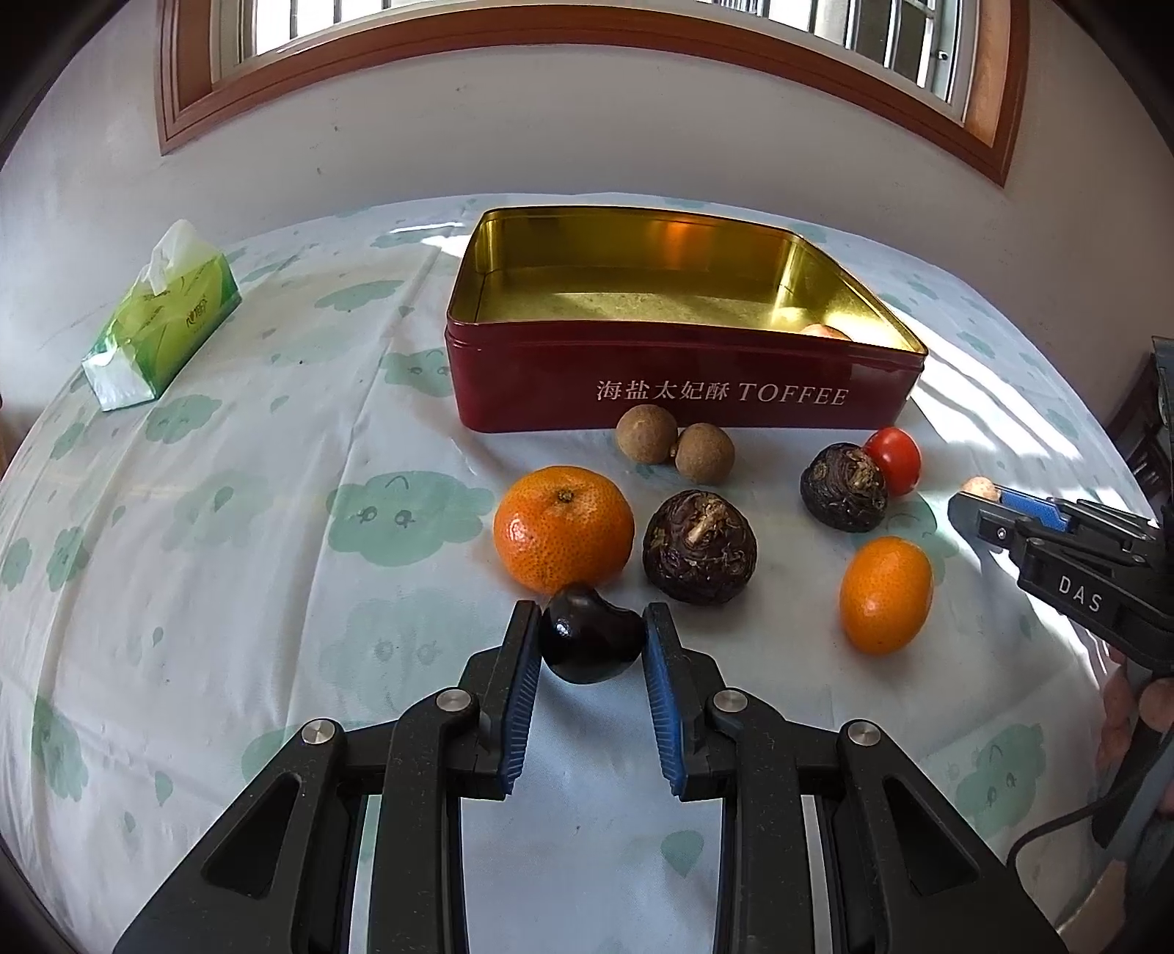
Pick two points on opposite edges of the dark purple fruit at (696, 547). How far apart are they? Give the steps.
Actual span ≈ 3.7 cm
Endpoints: (653, 516), (746, 583)
Span in pixels = √((746 - 653)² + (583 - 516)²) = 115 px
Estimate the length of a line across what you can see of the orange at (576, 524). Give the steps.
Actual span ≈ 4.1 cm
Endpoints: (494, 542), (632, 513)
Span in pixels = √((632 - 494)² + (542 - 513)²) = 141 px
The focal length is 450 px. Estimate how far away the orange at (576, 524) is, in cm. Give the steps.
Distance from the camera = focal length · actual span / span in pixels = 450 · 4.1 / 141 = 13.1 cm
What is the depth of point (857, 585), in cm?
12.4
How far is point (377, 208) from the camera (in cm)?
41.7
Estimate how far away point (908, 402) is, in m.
0.23
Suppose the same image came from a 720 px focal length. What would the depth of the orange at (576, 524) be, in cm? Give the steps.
Distance from the camera = focal length · actual span / span in pixels = 720 · 4.1 / 141 = 20.9 cm
